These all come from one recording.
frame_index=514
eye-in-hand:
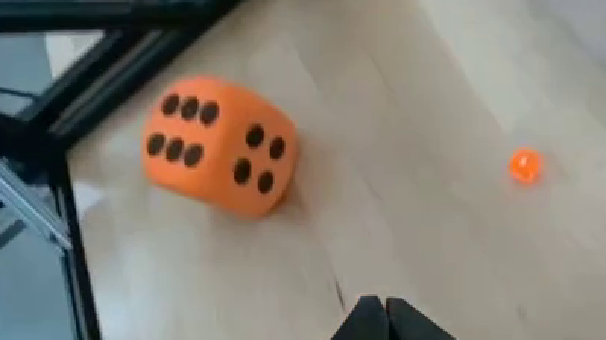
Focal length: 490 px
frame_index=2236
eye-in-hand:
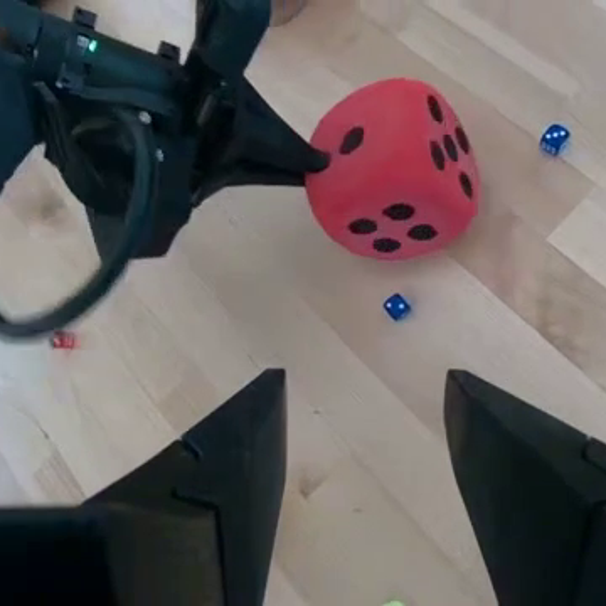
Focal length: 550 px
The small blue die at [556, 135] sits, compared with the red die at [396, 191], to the right in the photo.
